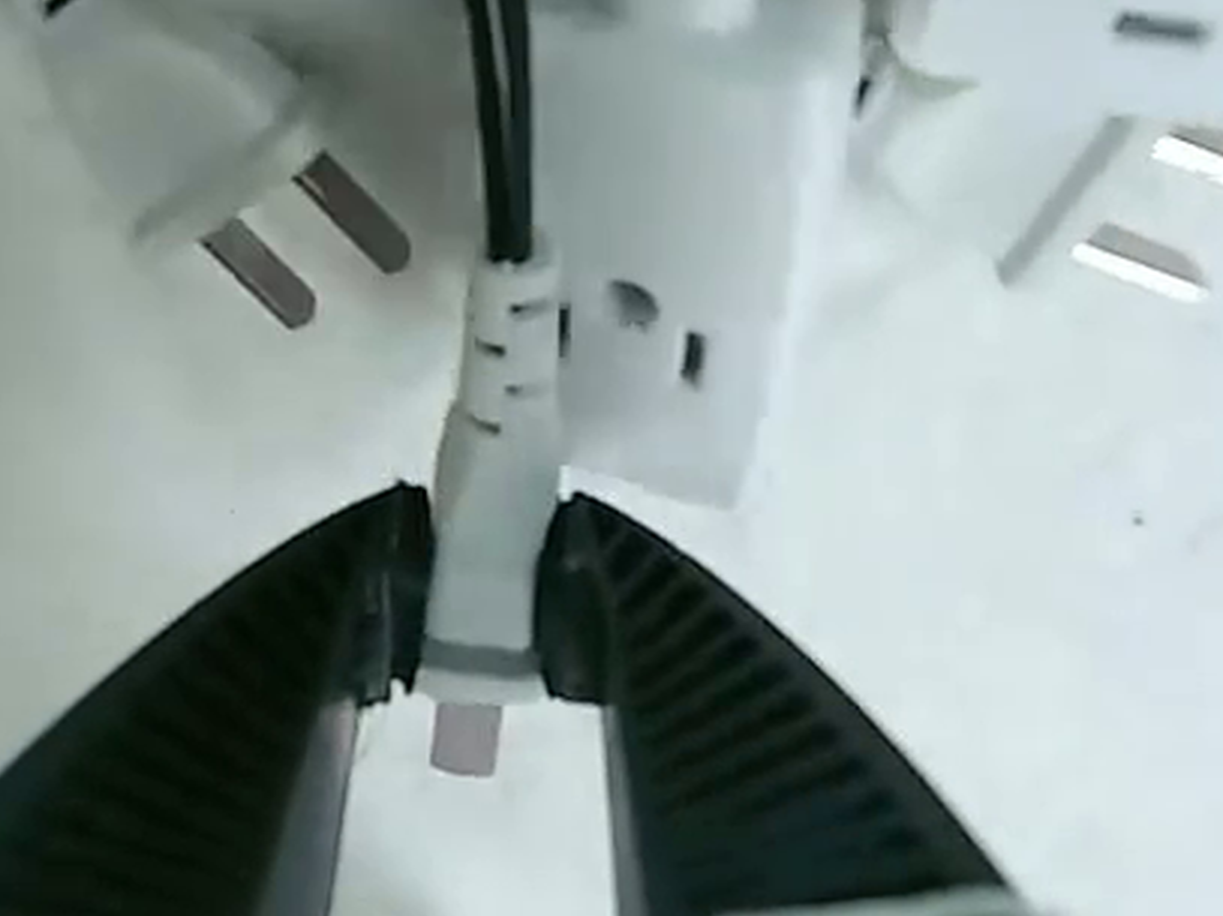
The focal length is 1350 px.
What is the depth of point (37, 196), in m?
0.138
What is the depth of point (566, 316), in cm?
12.2
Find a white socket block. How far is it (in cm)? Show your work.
Position in the image: (698, 61)
Endpoints: (545, 204), (830, 204)
Span in pixels = 830 − 545 = 285 px
Real span ≈ 2.4 cm
Distance from the camera = focal length × real span / span in pixels = 1350 × 2.4 / 285 = 11.4 cm
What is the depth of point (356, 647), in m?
0.113
